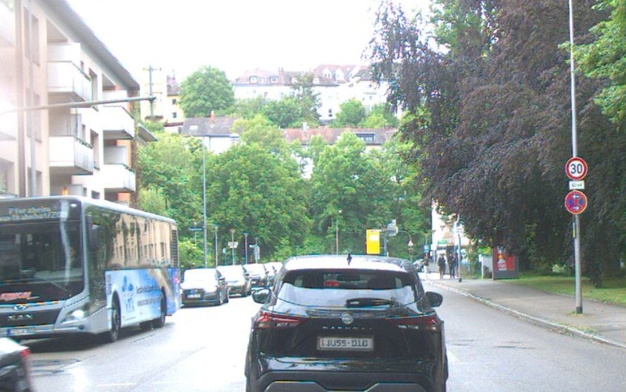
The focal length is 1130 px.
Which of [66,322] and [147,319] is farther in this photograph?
[147,319]

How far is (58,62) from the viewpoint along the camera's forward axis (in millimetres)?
47789

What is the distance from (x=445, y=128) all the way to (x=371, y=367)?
156 ft

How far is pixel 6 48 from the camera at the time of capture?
36.2 meters

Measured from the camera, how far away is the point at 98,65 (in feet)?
189

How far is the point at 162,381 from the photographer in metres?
15.2

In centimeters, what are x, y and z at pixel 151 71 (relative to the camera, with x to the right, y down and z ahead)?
(-388, -285, 2792)

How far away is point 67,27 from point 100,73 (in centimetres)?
791

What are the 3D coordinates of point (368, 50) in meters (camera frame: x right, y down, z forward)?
(2.77, -6.88, 56.75)

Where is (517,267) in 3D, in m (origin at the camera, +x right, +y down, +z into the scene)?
(12.03, 3.95, 66.02)

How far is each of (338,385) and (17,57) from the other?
3345cm

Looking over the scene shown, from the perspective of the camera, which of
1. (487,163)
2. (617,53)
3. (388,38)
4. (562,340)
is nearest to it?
(562,340)

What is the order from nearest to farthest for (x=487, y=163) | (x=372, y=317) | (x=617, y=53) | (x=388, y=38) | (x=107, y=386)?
1. (x=372, y=317)
2. (x=107, y=386)
3. (x=617, y=53)
4. (x=487, y=163)
5. (x=388, y=38)

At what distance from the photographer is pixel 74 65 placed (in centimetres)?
4564

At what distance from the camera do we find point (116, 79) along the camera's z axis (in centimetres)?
6309

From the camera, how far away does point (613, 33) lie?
25274mm

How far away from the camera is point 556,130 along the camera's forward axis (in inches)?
1367

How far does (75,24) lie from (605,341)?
3405 cm

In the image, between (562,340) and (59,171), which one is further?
(59,171)

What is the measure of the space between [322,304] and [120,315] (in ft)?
53.8

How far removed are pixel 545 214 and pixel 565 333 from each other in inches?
1276

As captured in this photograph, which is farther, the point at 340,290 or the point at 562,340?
the point at 562,340

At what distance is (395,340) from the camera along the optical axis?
944 cm
